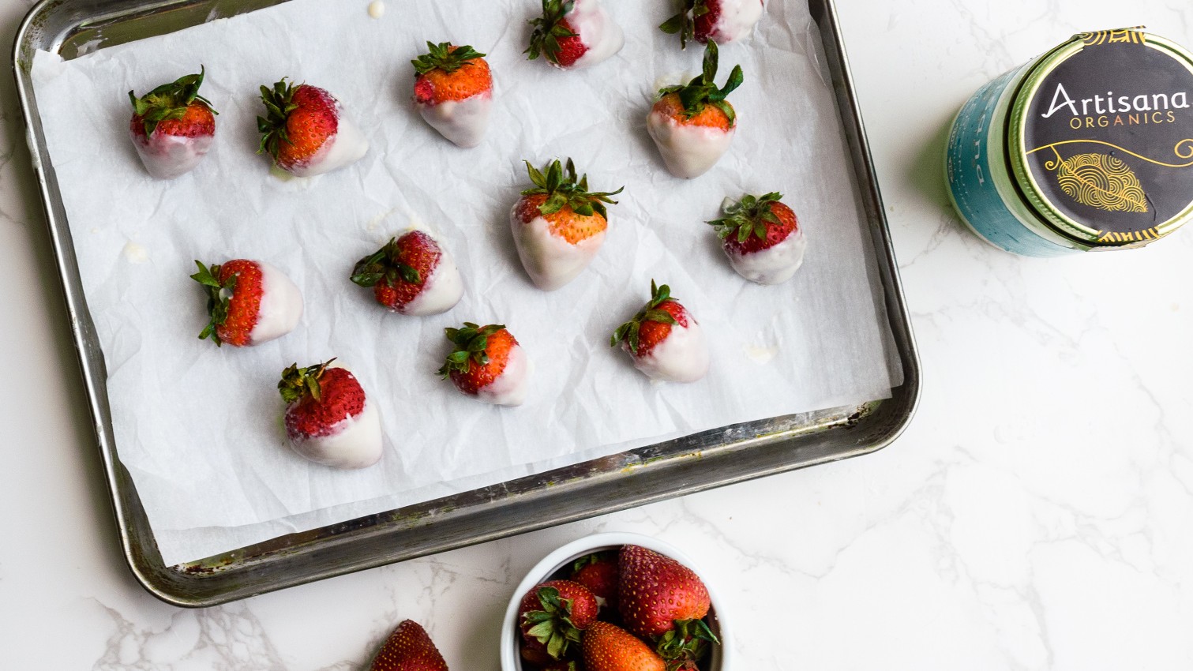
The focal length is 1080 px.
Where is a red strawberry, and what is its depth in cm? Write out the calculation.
Position in the image: (695, 119)
Edge pixels: (673, 174), (716, 44)
Span in pixels = sqrt((716 - 673)^2 + (174 - 44)^2) = 137 px
True span: about 5.4 cm
Distance = focal length * true span / span in pixels = 1080 * 5.4 / 137 = 42.6 cm
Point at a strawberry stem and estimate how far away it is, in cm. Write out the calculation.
Position in the image: (567, 191)
Edge pixels: (527, 170), (616, 204)
Span in pixels = sqrt((616 - 527)^2 + (204 - 170)^2) = 95 px
True span: about 3.8 cm
Distance = focal length * true span / span in pixels = 1080 * 3.8 / 95 = 43.2 cm
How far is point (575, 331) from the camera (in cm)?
44.4
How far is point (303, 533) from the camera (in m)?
0.45
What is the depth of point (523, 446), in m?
0.44
